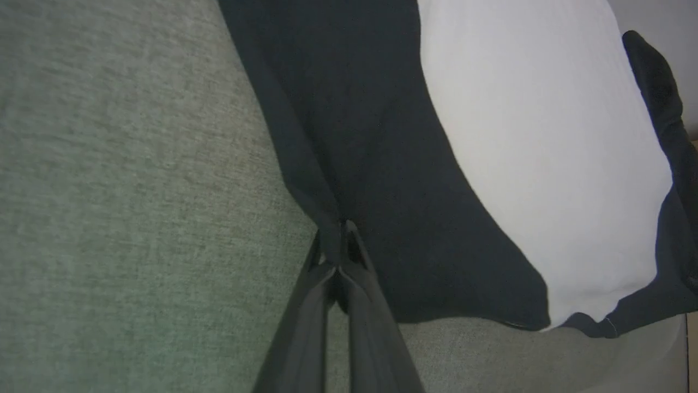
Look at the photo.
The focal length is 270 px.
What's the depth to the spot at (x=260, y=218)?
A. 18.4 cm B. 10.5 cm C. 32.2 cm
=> B.
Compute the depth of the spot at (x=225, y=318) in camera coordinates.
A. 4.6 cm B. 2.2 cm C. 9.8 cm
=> C.
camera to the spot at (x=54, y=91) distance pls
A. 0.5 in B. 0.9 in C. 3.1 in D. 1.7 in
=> C.
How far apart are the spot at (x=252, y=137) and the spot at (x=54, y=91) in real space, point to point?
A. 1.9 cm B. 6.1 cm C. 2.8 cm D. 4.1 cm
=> B.
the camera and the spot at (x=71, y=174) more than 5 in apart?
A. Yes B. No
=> B.
